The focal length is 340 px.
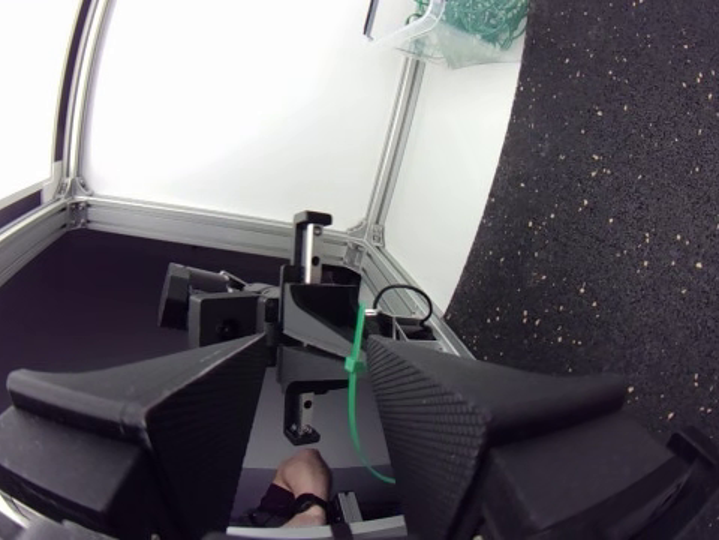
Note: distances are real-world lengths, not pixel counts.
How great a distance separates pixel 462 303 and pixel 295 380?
356mm

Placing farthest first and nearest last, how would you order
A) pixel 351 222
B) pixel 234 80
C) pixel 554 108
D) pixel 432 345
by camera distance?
pixel 351 222
pixel 234 80
pixel 432 345
pixel 554 108

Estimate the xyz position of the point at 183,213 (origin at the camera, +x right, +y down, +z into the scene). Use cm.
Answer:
(-38.8, -12.3, 67.7)

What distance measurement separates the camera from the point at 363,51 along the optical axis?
666mm

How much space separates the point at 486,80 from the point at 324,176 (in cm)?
43.3

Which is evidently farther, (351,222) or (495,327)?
(351,222)

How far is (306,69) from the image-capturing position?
2.147 feet

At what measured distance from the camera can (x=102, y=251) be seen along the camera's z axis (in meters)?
1.554

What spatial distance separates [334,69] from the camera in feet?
2.201

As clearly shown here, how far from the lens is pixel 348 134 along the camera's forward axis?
747 mm

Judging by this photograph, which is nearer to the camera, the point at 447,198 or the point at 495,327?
the point at 495,327

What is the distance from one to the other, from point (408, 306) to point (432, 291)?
5.0 centimetres

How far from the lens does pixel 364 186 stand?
2.669 ft

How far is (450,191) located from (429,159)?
115mm

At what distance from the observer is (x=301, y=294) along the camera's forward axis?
0.657 feet

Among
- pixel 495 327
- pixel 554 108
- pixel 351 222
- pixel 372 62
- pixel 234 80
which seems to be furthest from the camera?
pixel 351 222

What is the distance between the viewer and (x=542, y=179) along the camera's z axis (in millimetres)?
360

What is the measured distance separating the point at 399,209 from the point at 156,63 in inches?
25.45

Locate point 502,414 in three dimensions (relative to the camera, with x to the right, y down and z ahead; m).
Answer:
(0.025, 0.024, 0.051)

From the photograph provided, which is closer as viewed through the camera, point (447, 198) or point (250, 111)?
point (447, 198)

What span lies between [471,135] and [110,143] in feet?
2.510

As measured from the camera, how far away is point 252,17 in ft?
1.851

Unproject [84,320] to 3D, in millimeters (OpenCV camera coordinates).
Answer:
(-1321, 268, 1248)
